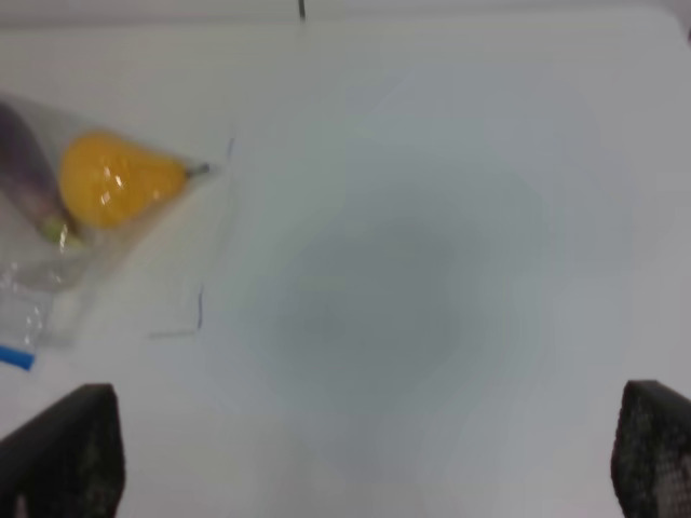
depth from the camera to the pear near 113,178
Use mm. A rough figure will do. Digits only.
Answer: 483
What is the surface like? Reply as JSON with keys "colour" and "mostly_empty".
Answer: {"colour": "white or pale grey", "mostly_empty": true}
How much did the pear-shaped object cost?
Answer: Can't tell from the photo.
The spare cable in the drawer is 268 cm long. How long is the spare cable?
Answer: The spare cable is 268 cm long.
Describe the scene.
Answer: A yellow-orange, pear-shaped object lies near the left side of a mostly empty, pale surface, beside a dark purple object and something clear with a blue edge. Dark gripper fingers show at the lower left and lower right corners.
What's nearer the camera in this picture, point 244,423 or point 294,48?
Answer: point 244,423
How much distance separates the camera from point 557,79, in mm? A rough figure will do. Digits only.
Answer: 602
